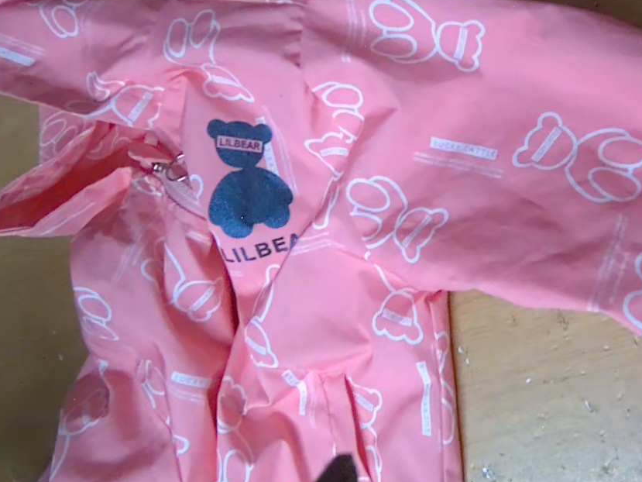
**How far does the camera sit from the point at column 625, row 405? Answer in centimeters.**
About 24.6 centimeters.

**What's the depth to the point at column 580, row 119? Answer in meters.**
About 0.232 meters.

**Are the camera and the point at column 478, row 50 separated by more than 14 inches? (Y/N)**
N.

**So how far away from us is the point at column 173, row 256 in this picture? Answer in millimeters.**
About 393 millimeters.

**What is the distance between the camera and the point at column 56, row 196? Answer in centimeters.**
About 45.8 centimeters.

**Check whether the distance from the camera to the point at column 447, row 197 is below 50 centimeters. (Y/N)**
Y.

